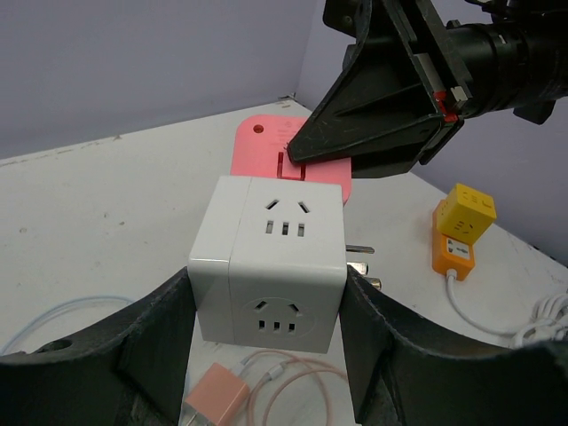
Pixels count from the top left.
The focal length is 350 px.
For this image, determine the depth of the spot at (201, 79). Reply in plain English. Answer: 705 mm or so.
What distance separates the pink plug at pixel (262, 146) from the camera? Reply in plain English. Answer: 193 mm or so.
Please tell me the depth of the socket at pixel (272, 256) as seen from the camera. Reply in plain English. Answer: Looks like 126 mm.
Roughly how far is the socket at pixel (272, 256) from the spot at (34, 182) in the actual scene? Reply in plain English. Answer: About 493 mm, straight-line.
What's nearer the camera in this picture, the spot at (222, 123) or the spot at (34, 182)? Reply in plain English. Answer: The spot at (34, 182) sits closer.
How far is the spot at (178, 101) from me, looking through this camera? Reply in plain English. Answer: Roughly 700 mm.
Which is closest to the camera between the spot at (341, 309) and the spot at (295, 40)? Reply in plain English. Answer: Closer: the spot at (341, 309)
